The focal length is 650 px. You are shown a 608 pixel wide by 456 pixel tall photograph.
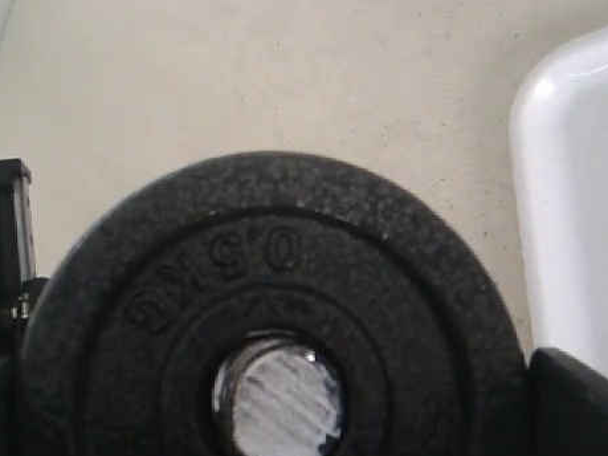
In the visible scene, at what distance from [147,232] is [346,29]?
0.320 metres

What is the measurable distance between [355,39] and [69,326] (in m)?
0.321

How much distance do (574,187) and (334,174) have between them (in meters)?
0.203

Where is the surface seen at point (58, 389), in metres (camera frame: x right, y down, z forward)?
(-0.036, 0.024, 0.094)

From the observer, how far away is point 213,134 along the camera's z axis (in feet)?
1.512

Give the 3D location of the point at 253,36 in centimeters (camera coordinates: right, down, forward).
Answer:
(-3.5, -13.3, 45.2)

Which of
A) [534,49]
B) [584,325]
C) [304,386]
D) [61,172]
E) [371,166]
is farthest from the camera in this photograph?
[61,172]

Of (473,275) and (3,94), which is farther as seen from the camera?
(3,94)

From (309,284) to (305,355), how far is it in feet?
0.035

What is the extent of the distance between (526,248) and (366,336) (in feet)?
0.668

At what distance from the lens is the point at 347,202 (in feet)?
0.334

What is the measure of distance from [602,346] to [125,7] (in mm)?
502

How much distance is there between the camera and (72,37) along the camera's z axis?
662 millimetres

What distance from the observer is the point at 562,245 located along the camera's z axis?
0.272 metres

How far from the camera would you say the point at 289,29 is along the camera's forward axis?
42.7cm

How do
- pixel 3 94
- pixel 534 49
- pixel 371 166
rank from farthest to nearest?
pixel 3 94 > pixel 371 166 > pixel 534 49

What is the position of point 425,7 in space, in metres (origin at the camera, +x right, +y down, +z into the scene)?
(0.065, -0.118, 0.353)

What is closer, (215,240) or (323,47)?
(215,240)

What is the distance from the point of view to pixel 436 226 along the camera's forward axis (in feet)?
0.341

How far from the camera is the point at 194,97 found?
0.488 m

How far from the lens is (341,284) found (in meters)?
0.100

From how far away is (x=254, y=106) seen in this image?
43.5cm

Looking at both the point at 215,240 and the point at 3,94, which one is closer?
the point at 215,240
